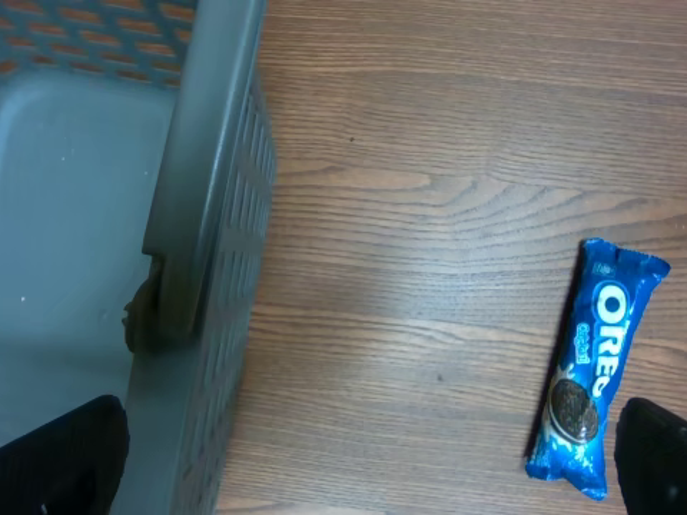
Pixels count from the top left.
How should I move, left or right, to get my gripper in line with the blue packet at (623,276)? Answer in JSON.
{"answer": "right"}
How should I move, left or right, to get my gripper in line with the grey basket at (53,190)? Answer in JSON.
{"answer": "left"}
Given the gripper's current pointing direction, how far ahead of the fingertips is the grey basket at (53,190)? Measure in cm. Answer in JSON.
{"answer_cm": 30.0}
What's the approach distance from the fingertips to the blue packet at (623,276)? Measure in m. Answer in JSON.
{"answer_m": 0.250}
